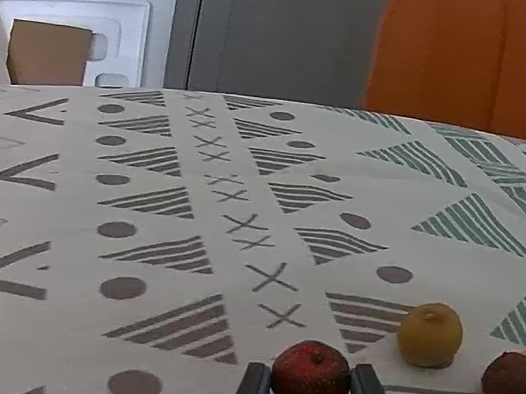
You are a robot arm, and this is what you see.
Q1. Hey, how wide's the yellow-green fruit located at 429,336? Measure in cm. Round it. Say it as you would aloud.
A1. three centimetres

Q2. Need depth of the dark red fruit located at 511,382 from the camera. Measure in cm. Round it. Say it as you would aloud.
A2. twenty centimetres

Q3. Of the two, the yellow-green fruit located at 429,336 and the small red fruit located at 312,378, which is closest to the camera?
A3. the small red fruit

